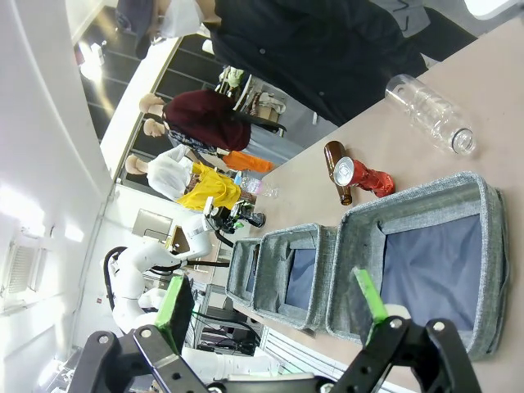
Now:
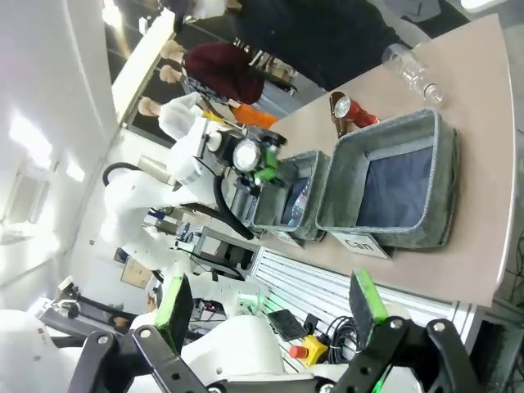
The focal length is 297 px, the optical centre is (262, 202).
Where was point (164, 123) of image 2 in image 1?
[154, 180]
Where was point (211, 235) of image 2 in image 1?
[216, 290]
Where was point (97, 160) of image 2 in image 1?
[95, 218]
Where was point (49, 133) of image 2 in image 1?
[39, 198]
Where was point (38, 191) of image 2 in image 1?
[36, 258]
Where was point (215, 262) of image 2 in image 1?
[223, 319]
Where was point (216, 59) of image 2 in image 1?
[197, 108]
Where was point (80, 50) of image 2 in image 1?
[60, 110]
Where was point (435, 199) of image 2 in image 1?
[486, 308]
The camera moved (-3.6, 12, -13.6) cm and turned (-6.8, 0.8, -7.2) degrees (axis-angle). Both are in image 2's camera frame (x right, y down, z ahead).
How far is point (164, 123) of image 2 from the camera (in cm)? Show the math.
In image 1: (154, 180)
Lens distortion: too large to triangulate
Estimated depth ≈ 249.1 cm
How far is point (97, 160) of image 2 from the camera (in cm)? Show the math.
In image 1: (95, 218)
Lens distortion: too large to triangulate
Estimated depth ≈ 490.2 cm
